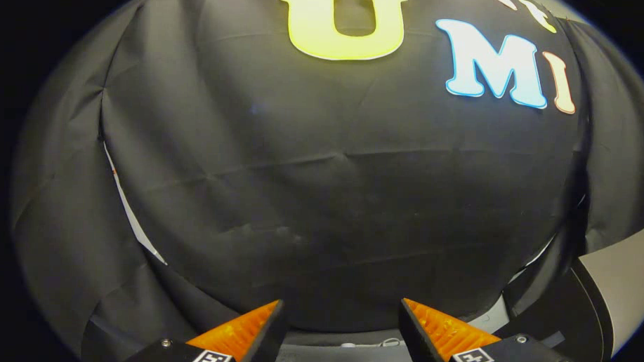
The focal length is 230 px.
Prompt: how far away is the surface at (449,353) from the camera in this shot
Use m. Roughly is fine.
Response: approximately 0.06 metres

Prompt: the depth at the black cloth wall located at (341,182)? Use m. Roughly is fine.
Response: approximately 0.57 metres

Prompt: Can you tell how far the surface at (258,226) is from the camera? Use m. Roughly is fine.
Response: approximately 0.59 metres

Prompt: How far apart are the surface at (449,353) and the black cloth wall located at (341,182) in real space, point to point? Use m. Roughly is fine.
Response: approximately 0.51 metres

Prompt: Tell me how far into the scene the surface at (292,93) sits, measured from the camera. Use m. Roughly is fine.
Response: approximately 0.49 metres

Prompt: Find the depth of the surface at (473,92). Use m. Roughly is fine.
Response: approximately 0.47 metres

